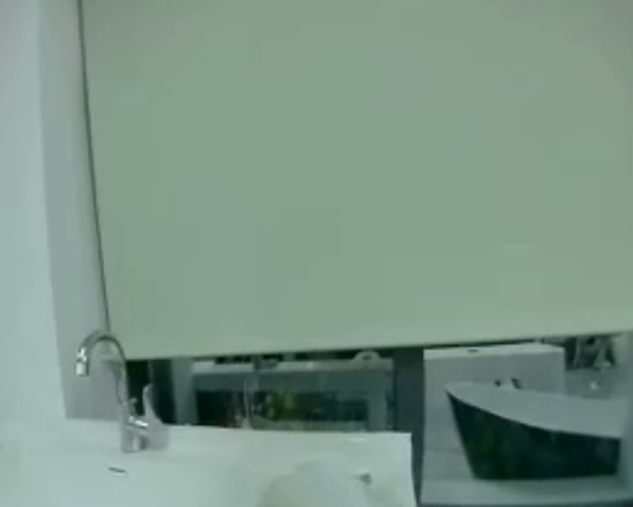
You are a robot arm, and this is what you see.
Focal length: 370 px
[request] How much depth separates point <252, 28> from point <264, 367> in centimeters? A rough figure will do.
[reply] Just about 50 cm.
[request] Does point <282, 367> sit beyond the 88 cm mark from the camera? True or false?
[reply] True.
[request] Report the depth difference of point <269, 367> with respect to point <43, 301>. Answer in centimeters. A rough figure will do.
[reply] Approximately 68 cm.
